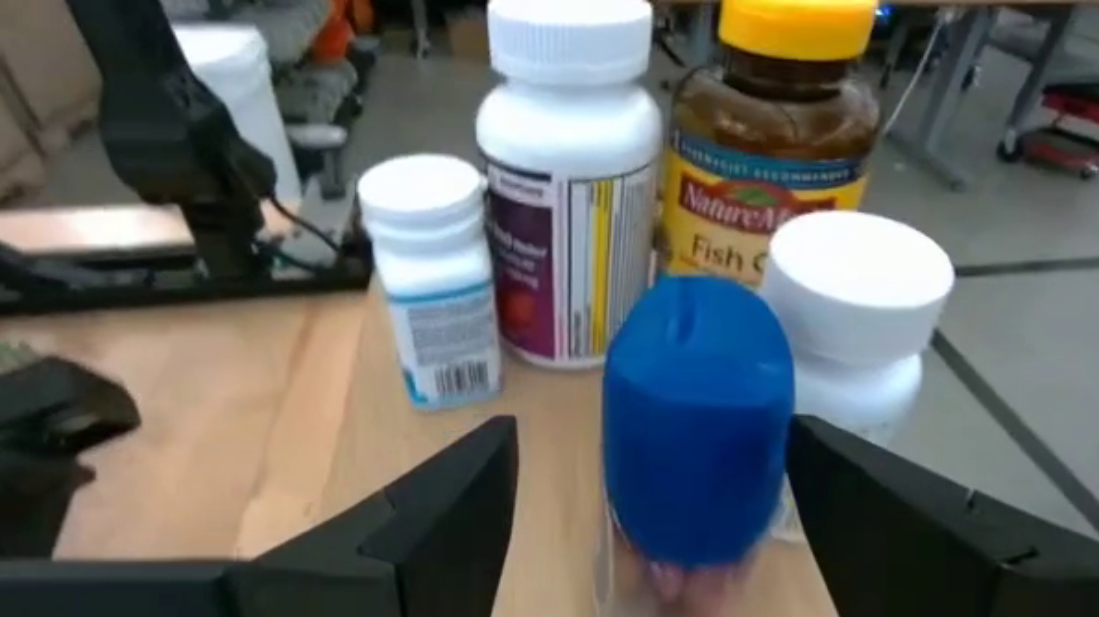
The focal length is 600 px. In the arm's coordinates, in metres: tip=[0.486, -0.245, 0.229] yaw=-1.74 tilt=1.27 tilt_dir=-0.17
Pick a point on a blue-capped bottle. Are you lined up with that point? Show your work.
Blue-capped bottle: at (699, 416)
Spot straight below the gripper: (648, 461)
Gap right in the picture ≈ 0.009 m
Gap up in the picture ≈ 0.003 m
Picture right, in the arm's axes = (cos(yaw), sin(yaw)) = (cos(-1.74), sin(-1.74)) = (-0.168, -0.986)
Picture up, in the arm's axes = (-sin(yaw), cos(yaw)) = (0.986, -0.168)
Move = gap right * picture right + gap up * picture up = 0.009 * (-0.168, -0.986) + 0.003 * (0.986, -0.168) = (0.001, -0.009) m
Target = tip + move = (0.486, -0.245) + (0.001, -0.009) = (0.487, -0.254) m
Distance to move = sqrt(0.001^2 + (-0.009)^2) = 0.009 m
Lined up (within 0.02 m)? 0.009 < 0.02, so yes
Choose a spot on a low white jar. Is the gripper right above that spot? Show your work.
Low white jar: at (854, 303)
Spot straight below the gripper: (648, 461)
Gap right in the picture ≈ 0.049 m
Gap up in the picture ≈ 0.037 m
Picture right, in the arm's axes = (cos(yaw), sin(yaw)) = (cos(-1.74), sin(-1.74)) = (-0.168, -0.986)
Picture up, in the arm's axes = (-sin(yaw), cos(yaw)) = (0.986, -0.168)
Move = gap right * picture right + gap up * picture up = 0.049 * (-0.168, -0.986) + 0.037 * (0.986, -0.168) = (0.028, -0.055) m
Target = tip + move = (0.486, -0.245) + (0.028, -0.055) = (0.514, -0.300) m
Distance to move = sqrt(0.028^2 + (-0.055)^2) = 0.062 m
Lined up (within 0.02 m)? 0.062 >= 0.02, so no
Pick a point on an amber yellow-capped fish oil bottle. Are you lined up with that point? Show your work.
Amber yellow-capped fish oil bottle: at (776, 137)
Spot straight below the gripper: (648, 461)
Gap right in the picture ≈ 0.046 m
Gap up in the picture ≈ 0.111 m
Picture right, in the arm's axes = (cos(yaw), sin(yaw)) = (cos(-1.74), sin(-1.74)) = (-0.168, -0.986)
Picture up, in the arm's axes = (-sin(yaw), cos(yaw)) = (0.986, -0.168)
Move = gap right * picture right + gap up * picture up = 0.046 * (-0.168, -0.986) + 0.111 * (0.986, -0.168) = (0.102, -0.064) m
Target = tip + move = (0.486, -0.245) + (0.102, -0.064) = (0.588, -0.309) m
Distance to move = sqrt(0.102^2 + (-0.064)^2) = 0.120 m
Lined up (within 0.02 m)? 0.120 >= 0.02, so no
